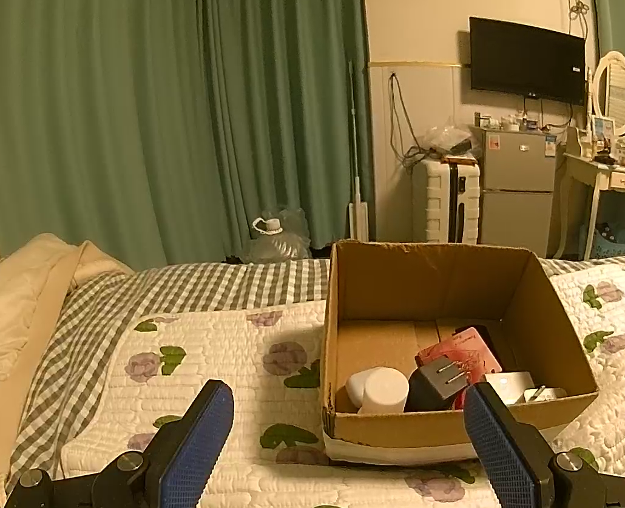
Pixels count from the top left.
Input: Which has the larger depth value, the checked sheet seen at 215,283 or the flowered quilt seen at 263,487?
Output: the checked sheet
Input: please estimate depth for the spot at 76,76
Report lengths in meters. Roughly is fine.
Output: around 0.97 m
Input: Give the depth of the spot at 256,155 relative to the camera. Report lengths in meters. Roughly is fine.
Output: around 2.16 m
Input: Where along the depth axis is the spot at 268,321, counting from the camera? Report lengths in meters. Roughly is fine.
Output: around 0.43 m
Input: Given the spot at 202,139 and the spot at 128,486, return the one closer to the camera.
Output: the spot at 128,486
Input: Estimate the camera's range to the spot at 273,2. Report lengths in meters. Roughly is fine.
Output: around 1.80 m
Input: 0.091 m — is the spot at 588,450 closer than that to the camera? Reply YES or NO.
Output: NO
